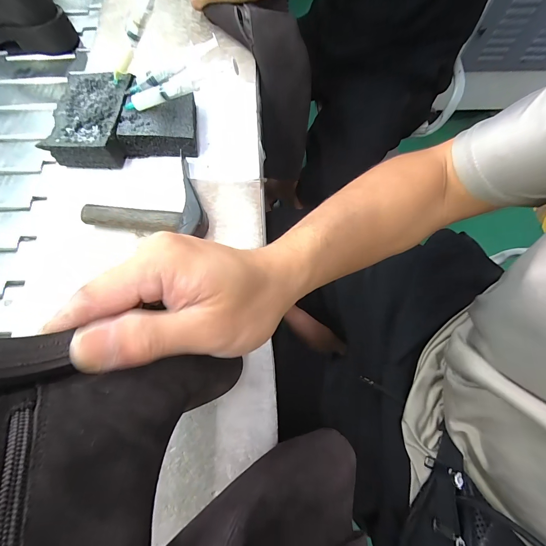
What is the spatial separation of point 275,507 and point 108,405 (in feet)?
0.413

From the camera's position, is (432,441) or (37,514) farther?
(432,441)

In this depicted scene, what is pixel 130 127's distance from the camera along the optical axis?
338 mm

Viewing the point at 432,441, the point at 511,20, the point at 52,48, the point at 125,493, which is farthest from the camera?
the point at 511,20

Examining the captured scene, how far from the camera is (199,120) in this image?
0.387 metres

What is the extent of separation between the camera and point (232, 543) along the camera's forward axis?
145 millimetres

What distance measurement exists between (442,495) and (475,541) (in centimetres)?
3.8

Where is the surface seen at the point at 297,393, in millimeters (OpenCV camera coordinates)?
(34, 167, 404)

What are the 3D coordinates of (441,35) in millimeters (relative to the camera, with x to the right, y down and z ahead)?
(336, -474, 580)

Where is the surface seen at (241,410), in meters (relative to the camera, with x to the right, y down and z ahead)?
(-0.028, 0.122, 0.259)

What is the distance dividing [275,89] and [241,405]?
479mm

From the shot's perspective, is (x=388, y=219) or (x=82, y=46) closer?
(x=388, y=219)

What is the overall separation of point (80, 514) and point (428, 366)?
360 millimetres

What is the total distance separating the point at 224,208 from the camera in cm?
34.0

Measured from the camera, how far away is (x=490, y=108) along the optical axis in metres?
1.340

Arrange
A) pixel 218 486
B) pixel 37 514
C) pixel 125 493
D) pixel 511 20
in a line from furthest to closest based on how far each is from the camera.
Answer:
pixel 511 20 > pixel 218 486 > pixel 125 493 > pixel 37 514

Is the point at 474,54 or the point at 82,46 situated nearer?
the point at 82,46

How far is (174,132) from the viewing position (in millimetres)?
338

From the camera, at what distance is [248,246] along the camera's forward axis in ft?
1.052

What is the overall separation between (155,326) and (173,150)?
28.2cm

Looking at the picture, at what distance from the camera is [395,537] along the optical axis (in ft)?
1.065

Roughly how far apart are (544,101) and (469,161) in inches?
2.29

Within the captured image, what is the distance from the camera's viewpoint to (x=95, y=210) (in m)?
0.312
